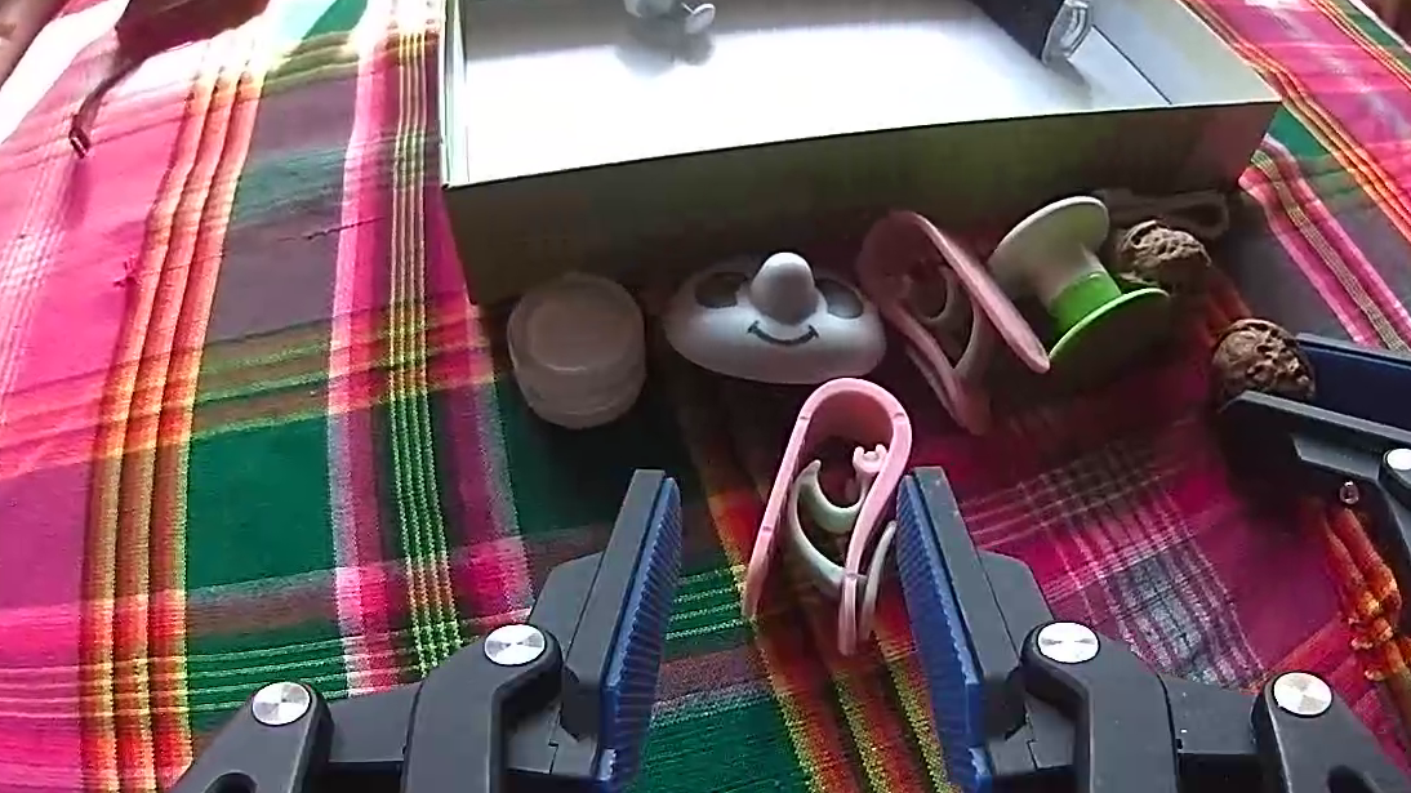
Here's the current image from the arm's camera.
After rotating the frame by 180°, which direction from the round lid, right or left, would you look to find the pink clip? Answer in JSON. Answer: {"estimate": "left"}
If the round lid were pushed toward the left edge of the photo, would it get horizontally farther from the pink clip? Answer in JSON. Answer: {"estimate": "yes"}
